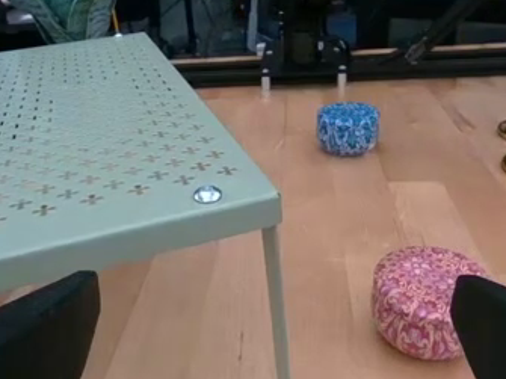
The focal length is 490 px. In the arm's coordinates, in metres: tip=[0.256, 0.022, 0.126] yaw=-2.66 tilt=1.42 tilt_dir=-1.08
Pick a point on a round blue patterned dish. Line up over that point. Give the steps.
Round blue patterned dish: at (346, 118)
Going straight down, the gripper lands: below the image
Offset right in the image ≈ 0.099 m
Offset up in the image ≈ 0.385 m
Image right, in the arm's axes = (cos(yaw), sin(yaw)) = (cos(-2.66), sin(-2.66)) = (-0.886, -0.463)
Image up, in the arm's axes = (-sin(yaw), cos(yaw)) = (0.463, -0.886)
Move = offset right × image right + offset up × image up = 0.099 × (-0.886, -0.463) + 0.385 × (0.463, -0.886) = (0.091, -0.387) m
New position = tip + move = (0.256, 0.022) + (0.091, -0.387) = (0.347, -0.365) m
Length of the move = √(0.091² + (-0.387)²) = 0.398 m
Lined up already (within 0.02 m)? 0.398 ≥ 0.02, so no
